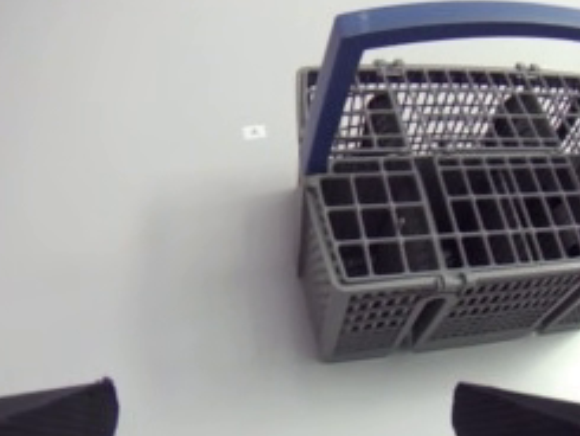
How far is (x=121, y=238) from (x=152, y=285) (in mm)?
49

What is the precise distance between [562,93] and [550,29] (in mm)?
139

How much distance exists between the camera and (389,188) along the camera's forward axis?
0.279m

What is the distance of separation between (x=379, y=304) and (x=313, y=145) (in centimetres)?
8.8

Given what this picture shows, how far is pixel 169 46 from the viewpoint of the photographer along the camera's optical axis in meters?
0.511

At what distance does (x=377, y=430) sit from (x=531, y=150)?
0.196m

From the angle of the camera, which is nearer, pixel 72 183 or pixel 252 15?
pixel 72 183

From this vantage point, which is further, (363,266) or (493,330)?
(493,330)

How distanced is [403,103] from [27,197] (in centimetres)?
30.4

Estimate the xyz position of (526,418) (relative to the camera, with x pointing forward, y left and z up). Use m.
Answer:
(0.082, -0.041, -0.034)

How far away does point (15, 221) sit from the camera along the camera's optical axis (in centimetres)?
39.4

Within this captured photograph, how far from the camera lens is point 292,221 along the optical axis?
40.0 cm

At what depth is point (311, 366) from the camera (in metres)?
0.339

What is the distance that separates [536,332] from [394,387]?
116 mm

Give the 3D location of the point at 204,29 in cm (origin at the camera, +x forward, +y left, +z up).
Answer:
(52.5, 8.7, 19.5)

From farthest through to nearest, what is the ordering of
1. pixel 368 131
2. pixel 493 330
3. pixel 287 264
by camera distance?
pixel 287 264
pixel 493 330
pixel 368 131

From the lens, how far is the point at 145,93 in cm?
47.2

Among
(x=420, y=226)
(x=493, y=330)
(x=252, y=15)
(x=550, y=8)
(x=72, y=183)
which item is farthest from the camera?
(x=252, y=15)

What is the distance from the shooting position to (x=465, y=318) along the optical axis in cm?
30.4

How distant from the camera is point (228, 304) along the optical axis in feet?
1.186

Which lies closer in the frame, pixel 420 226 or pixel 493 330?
pixel 420 226

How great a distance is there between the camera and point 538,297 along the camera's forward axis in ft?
0.950

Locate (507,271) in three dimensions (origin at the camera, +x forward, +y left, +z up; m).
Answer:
(0.249, -0.107, -0.025)
